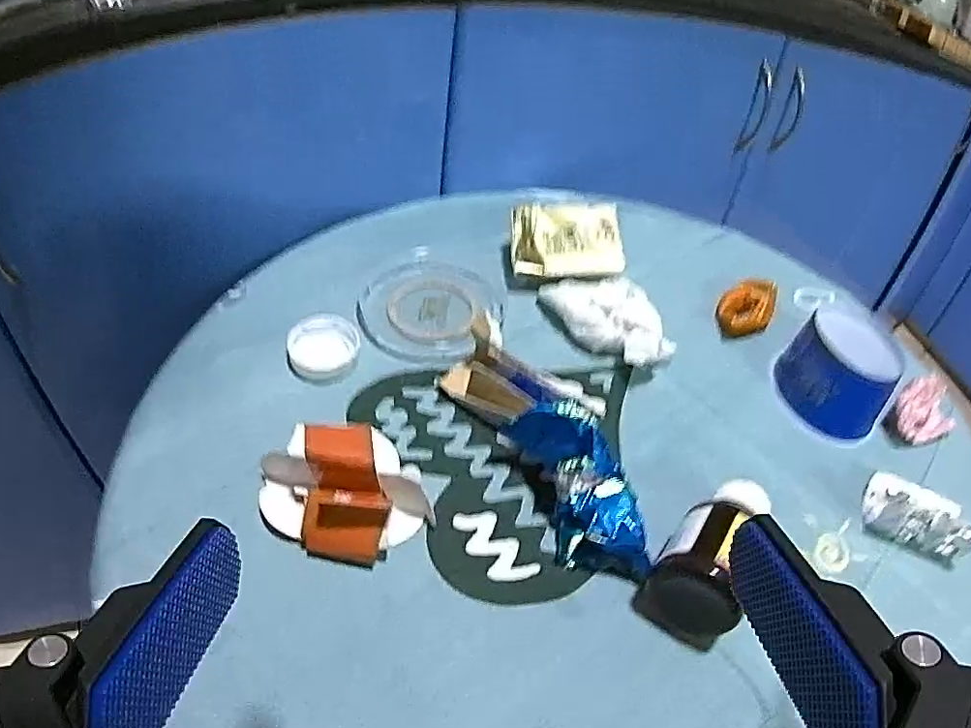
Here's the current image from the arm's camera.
Would the white tissue wad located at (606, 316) be too wide to fit between fingers spread 4 in apart? No.
To put the blue foil wrapper at the white tissue wad, which way in the frame must it move? Answer with up or down. Up.
